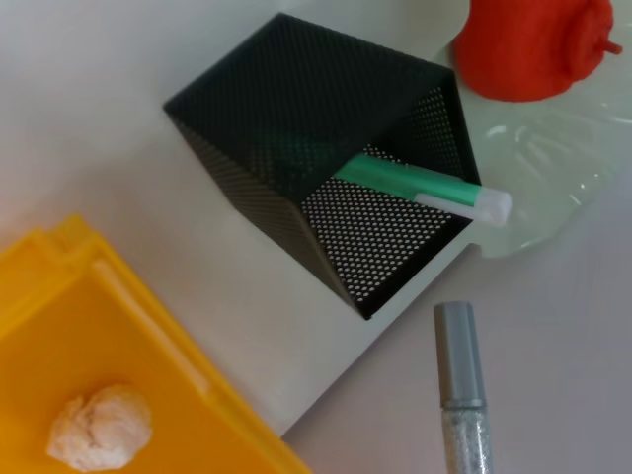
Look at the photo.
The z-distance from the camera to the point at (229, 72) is 26 centimeters.
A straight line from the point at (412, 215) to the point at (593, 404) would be 18 centimeters long.
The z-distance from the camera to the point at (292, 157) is 20 centimeters.
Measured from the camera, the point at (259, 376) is 38 centimeters away.
